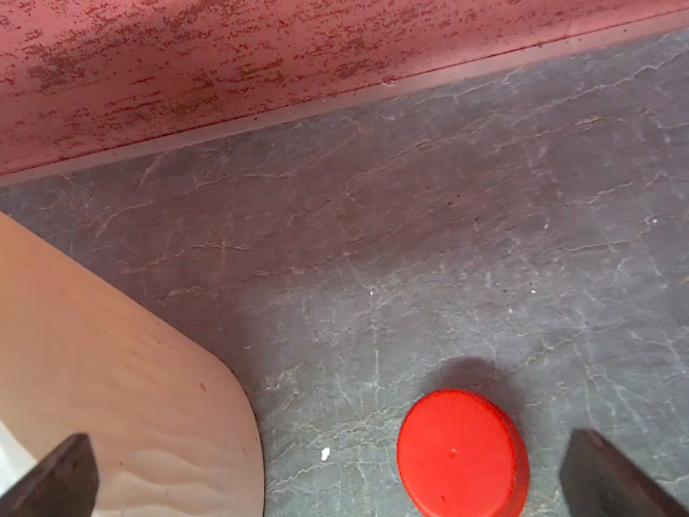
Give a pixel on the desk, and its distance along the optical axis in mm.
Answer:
(687, 216), 310 mm

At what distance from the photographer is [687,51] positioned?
0.349 meters

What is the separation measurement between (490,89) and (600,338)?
0.203m

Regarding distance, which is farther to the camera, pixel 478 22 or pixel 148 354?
pixel 478 22

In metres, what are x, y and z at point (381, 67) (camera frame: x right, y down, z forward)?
(0.034, -0.172, 0.446)

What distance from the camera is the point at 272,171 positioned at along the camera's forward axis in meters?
0.450

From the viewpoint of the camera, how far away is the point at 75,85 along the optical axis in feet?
1.601

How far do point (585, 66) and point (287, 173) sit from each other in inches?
10.32

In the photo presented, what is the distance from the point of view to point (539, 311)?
0.321 meters

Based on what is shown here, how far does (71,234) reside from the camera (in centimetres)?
51.9

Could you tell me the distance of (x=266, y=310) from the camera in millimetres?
393

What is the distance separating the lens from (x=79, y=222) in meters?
0.520

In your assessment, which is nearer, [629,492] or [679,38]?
[629,492]

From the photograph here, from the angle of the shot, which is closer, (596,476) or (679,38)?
(596,476)

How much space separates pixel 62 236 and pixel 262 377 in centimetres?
31.1

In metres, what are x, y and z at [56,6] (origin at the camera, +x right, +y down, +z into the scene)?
(-0.260, -0.211, 0.398)

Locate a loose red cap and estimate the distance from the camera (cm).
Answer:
(461, 462), 27.7 cm

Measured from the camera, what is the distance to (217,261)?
430 millimetres

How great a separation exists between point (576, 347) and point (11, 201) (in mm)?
639
